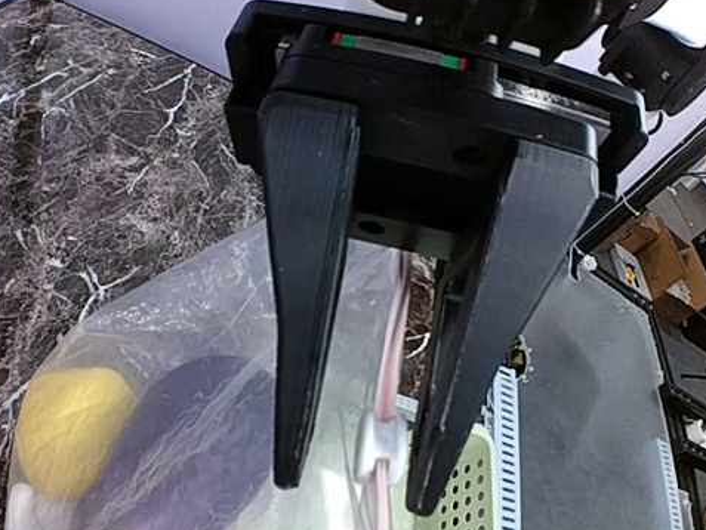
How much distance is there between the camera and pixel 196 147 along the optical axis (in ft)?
1.827

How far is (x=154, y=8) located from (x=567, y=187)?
2.478ft

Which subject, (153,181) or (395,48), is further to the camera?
(153,181)

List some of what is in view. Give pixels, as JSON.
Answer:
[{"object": "yellow pepper", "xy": [67, 428]}, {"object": "white slider", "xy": [382, 443]}]

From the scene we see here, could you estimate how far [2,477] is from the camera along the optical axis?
26.8 cm

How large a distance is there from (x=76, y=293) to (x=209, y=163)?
0.756 feet

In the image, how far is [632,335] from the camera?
835 mm

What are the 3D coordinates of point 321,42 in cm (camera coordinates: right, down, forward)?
(-0.7, -4.9, 10.5)

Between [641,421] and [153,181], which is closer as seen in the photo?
[153,181]

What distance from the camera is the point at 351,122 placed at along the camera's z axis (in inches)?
3.85

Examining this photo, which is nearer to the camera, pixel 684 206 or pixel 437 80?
pixel 437 80

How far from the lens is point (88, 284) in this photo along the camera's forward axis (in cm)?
39.1

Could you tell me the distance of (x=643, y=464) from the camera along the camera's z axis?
624mm

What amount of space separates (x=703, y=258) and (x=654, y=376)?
3.014 meters

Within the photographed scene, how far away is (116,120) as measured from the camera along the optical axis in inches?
20.36

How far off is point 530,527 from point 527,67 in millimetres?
498

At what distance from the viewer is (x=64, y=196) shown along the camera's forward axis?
42.7 cm

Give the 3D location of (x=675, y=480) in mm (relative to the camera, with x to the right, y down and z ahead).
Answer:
(514, 339, 644)
